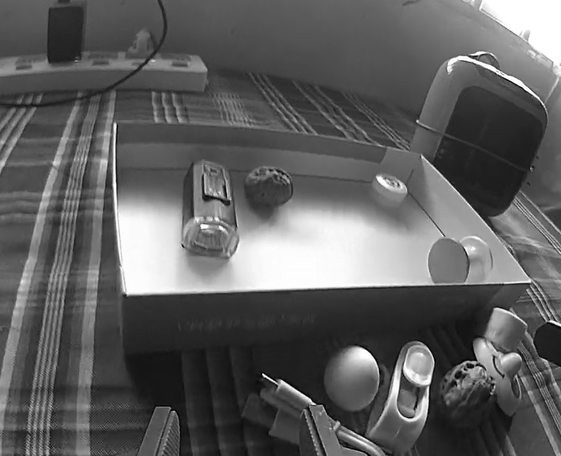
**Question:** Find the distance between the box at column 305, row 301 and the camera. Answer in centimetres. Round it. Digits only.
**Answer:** 16

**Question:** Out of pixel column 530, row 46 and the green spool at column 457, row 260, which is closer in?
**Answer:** green spool at column 457, row 260

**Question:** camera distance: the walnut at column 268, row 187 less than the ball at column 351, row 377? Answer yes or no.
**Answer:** no

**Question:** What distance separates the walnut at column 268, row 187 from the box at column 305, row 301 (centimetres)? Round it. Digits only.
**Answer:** 10

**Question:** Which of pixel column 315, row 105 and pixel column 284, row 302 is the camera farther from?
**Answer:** pixel column 315, row 105

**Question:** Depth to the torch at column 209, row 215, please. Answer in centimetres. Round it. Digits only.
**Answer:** 20

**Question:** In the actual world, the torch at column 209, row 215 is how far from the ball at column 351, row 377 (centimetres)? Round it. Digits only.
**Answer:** 10

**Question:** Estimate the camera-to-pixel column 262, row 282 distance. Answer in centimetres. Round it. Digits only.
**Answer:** 20

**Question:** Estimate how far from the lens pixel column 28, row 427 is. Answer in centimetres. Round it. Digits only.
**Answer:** 11

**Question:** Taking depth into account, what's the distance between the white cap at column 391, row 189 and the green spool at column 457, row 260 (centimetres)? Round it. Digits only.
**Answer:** 8

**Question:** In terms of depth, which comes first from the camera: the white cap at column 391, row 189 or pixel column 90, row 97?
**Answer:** white cap at column 391, row 189

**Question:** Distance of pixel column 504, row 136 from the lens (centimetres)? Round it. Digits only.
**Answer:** 31

